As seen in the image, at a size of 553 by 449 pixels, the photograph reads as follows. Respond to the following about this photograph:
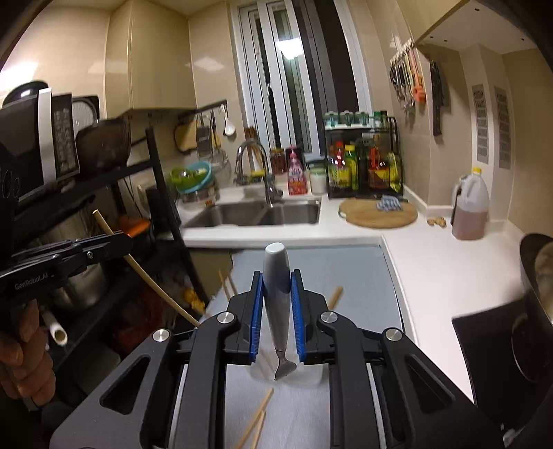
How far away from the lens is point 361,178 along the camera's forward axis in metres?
1.038

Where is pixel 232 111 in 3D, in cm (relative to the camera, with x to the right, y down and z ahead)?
(-27.1, -70.3, 114.9)

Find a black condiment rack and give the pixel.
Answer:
(363, 162)

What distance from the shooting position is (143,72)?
0.683 m

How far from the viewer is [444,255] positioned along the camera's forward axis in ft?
1.572

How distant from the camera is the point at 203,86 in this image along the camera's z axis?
1098 millimetres

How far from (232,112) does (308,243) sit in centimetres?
94.6

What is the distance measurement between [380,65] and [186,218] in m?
1.424

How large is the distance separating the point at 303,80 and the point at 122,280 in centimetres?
137.9

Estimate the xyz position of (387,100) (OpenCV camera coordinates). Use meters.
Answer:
(0.614, -0.694, 0.903)

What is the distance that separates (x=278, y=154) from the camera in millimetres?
1212

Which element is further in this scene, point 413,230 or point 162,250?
point 162,250

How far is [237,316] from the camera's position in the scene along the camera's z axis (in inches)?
3.11

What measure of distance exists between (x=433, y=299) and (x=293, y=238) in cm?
50.2

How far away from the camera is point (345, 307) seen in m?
0.473

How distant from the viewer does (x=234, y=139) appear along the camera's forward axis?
1219 millimetres

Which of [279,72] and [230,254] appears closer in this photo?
[230,254]

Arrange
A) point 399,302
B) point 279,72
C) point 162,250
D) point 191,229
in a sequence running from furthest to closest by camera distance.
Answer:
point 279,72 → point 191,229 → point 162,250 → point 399,302
